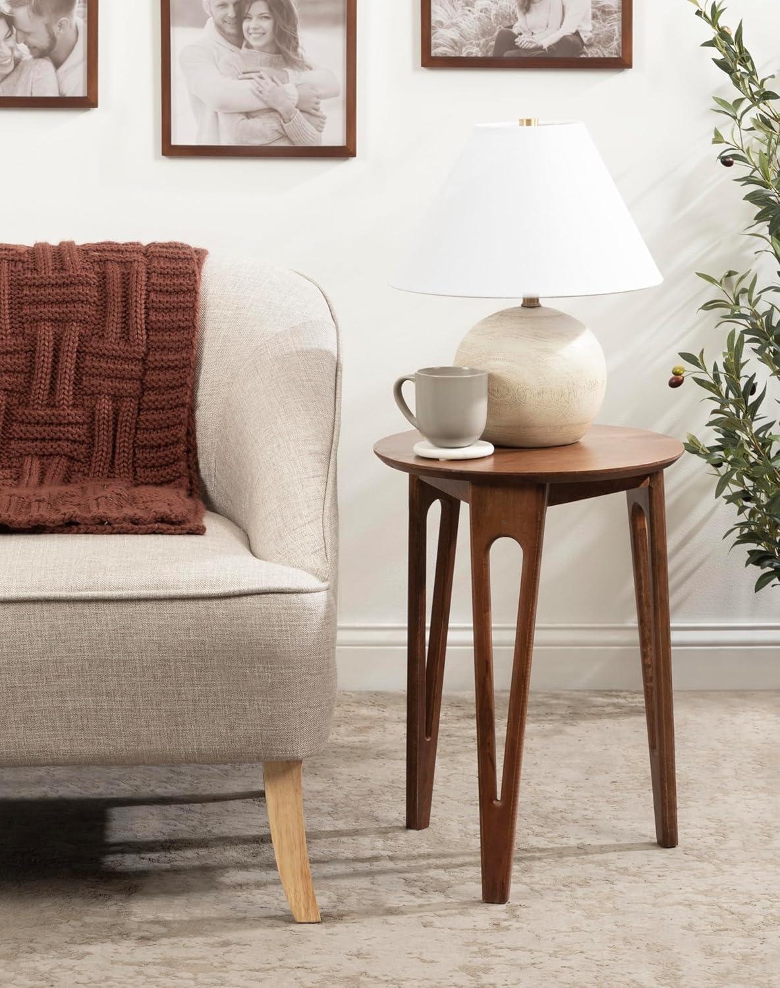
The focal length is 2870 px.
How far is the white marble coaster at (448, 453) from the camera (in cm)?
366.1
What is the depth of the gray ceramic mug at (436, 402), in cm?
363.4
